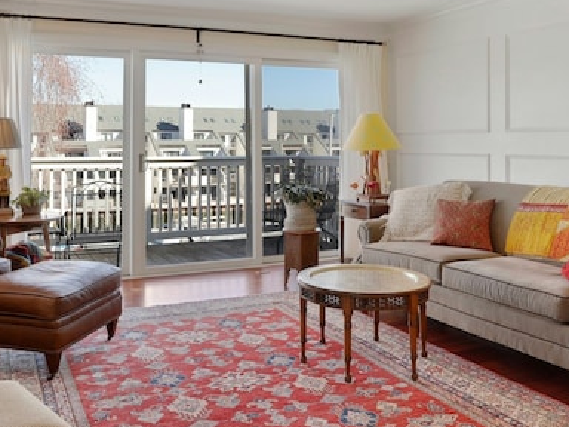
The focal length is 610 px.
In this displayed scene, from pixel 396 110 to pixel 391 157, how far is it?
48 centimetres

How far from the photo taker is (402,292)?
113 inches

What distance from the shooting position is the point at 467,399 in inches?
108

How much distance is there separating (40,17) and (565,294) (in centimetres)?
425

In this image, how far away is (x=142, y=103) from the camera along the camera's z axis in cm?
529

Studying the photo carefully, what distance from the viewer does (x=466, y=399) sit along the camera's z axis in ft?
9.00

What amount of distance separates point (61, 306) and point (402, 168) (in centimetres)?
415

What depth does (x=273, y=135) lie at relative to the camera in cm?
593

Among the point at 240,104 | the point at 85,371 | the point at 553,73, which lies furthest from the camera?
the point at 240,104

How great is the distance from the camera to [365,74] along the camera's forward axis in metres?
6.07

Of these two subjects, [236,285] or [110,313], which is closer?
[110,313]

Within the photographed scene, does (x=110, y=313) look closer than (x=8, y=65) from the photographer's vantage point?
Yes

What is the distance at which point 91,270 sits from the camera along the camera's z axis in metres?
3.32

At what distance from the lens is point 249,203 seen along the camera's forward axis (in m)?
5.91

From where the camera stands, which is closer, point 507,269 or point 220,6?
point 507,269

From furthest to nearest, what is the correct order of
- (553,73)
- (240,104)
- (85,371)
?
1. (240,104)
2. (553,73)
3. (85,371)

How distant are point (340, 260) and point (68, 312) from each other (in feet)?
10.9

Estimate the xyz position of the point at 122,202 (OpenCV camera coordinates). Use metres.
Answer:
(-1.45, -0.10, 5.35)

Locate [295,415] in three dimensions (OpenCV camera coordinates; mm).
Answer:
(44, 842, 2555)

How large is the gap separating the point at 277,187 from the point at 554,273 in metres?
3.18

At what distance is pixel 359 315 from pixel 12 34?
11.2 feet

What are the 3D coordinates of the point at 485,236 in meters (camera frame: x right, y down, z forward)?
(1.29, 0.15, 4.03)

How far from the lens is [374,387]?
2861 millimetres
